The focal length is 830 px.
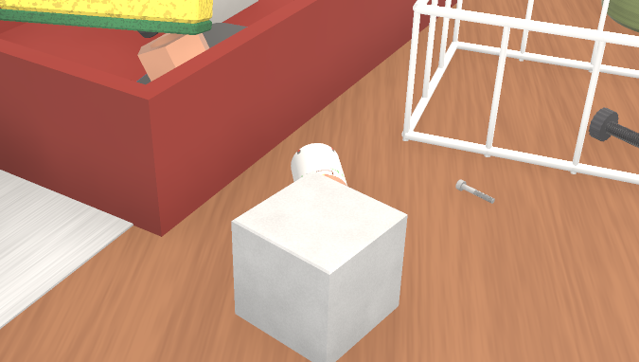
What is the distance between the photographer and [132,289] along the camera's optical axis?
373 mm

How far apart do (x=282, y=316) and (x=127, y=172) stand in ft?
0.371

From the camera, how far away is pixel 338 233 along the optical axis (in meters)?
0.326

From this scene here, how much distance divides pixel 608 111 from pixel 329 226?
23.6cm

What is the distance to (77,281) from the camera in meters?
0.376

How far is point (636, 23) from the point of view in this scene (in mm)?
631

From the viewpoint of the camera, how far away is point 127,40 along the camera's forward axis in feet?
1.946

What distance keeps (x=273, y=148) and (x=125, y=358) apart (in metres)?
0.175

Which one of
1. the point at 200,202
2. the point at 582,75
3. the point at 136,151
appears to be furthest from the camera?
the point at 582,75

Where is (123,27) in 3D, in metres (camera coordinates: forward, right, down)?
(0.439, -0.104, -0.081)

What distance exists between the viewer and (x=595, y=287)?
1.250ft

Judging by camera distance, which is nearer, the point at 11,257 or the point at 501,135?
the point at 11,257

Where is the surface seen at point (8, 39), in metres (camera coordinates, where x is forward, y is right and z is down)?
(0.589, -0.220, -0.100)

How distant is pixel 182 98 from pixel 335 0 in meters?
0.145

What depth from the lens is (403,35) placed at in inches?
23.64

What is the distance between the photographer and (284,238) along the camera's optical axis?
0.323 meters

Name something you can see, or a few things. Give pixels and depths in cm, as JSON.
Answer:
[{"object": "block", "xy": [318, 266], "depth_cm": 30.9}, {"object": "bolt", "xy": [610, 128], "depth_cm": 48.5}]
